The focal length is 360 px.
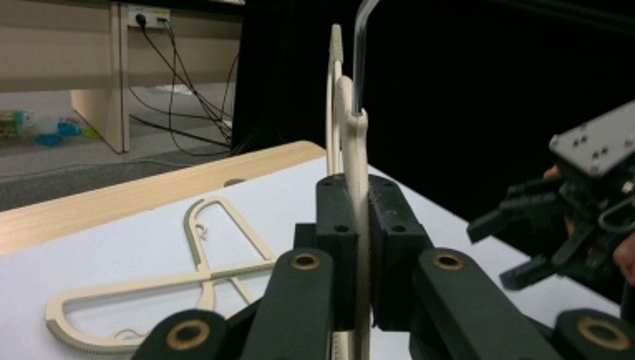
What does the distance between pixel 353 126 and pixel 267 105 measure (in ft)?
4.825

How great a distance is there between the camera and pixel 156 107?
7.222 ft

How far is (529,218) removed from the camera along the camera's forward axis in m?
0.345

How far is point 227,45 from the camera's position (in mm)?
1788

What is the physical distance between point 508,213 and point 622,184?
0.315ft

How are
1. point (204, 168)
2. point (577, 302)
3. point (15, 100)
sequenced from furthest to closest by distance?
1. point (15, 100)
2. point (204, 168)
3. point (577, 302)

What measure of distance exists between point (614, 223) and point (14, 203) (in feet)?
5.412

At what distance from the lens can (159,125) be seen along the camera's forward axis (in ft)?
6.616

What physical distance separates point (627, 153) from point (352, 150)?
0.285 meters

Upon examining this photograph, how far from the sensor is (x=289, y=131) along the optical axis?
155.8 cm

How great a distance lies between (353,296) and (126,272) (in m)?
0.348

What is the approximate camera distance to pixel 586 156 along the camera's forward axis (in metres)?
0.284

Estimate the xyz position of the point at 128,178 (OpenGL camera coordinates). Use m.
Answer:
(-0.810, 0.007, -1.554)

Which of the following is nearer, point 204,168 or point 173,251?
point 173,251

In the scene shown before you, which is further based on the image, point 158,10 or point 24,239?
point 158,10

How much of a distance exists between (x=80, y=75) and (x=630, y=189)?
170.5 cm

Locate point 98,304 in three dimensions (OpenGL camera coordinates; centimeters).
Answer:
(-19.6, -11.1, -32.4)

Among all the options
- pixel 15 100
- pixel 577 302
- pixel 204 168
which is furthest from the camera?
pixel 15 100

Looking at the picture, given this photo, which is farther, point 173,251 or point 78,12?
point 78,12

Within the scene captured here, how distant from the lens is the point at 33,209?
1.420 feet

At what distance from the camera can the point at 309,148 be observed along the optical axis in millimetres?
749

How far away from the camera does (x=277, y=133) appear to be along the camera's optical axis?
158.3 cm

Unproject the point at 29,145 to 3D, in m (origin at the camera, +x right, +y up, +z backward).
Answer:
(-1.264, 0.153, -1.590)
